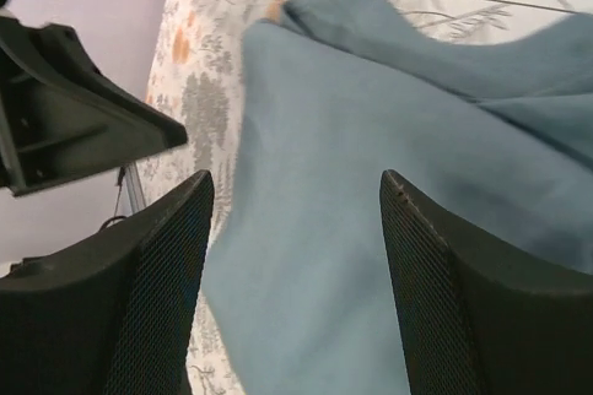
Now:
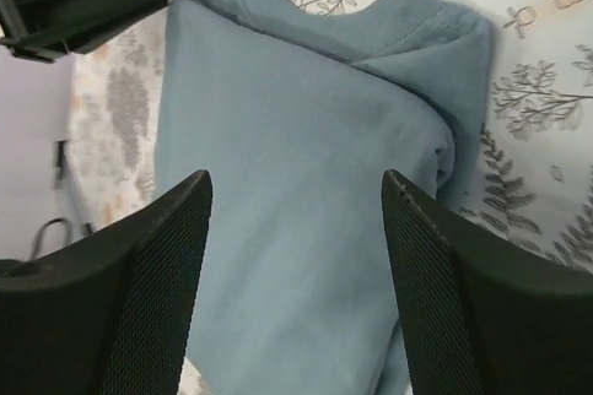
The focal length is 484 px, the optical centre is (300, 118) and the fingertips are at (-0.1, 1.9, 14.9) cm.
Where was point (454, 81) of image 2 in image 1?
out of view
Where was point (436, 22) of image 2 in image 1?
out of view
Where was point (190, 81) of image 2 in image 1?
[277, 103]
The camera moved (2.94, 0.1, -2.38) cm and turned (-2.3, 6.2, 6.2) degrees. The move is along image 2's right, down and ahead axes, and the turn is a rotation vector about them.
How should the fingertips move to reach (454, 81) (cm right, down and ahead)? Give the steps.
Match in image 1: out of view, so can't triangulate
Estimated depth ≈ 16.5 cm
Right of the camera = (x - centre x) × depth / focal length = (454 - 300) × 16.5 / 484 = 5.2 cm
Down from the camera = (y - centre y) × depth / focal length = (81 - 118) × 16.5 / 484 = -1.3 cm
From the fingertips = (right, down, depth) - fingertips = (5.2, -1.3, 16.5) - (-0.1, 1.9, 14.9) = (5.3, -3.2, 1.6) cm
Between the fingers? no
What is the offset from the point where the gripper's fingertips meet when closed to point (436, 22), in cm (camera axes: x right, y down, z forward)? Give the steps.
Match in image 1: out of view, so can't triangulate
Estimated depth ≈ 17.3 cm
Right of the camera = (x - centre x) × depth / focal length = (436 - 300) × 17.3 / 484 = 4.9 cm
Down from the camera = (y - centre y) × depth / focal length = (22 - 118) × 17.3 / 484 = -3.4 cm
From the fingertips = (right, down, depth) - fingertips = (4.9, -3.4, 17.3) - (-0.1, 1.9, 14.9) = (5.0, -5.3, 2.4) cm
Between the fingers? no
